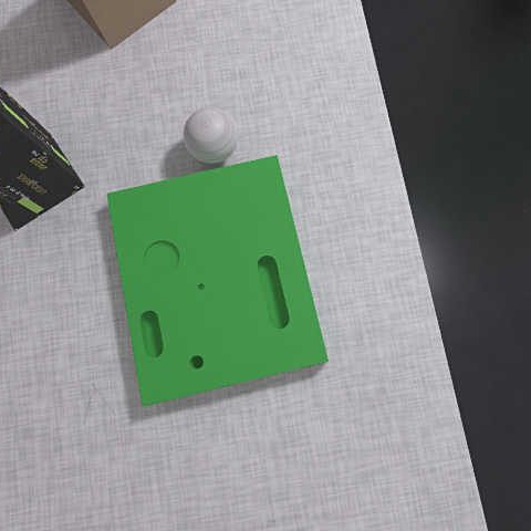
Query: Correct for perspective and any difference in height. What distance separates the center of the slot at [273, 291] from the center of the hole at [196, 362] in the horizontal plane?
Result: ~7.3 cm.
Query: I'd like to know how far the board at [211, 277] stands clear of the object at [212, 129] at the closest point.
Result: ~0.5 cm.
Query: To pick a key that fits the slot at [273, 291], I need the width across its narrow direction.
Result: ~1.4 cm.
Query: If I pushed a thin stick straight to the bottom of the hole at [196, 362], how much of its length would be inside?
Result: ~1.0 cm.
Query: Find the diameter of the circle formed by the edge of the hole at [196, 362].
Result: ~1.0 cm.
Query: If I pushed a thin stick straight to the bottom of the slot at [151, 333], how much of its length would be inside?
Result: ~0.9 cm.
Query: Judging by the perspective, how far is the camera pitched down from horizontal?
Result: ~77 deg.
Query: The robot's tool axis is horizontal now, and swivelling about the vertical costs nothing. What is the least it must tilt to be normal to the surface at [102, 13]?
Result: ~0 deg.
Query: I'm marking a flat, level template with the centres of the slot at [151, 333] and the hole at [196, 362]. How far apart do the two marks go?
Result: ~3.9 cm.
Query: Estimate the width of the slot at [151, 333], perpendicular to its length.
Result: ~1.3 cm.
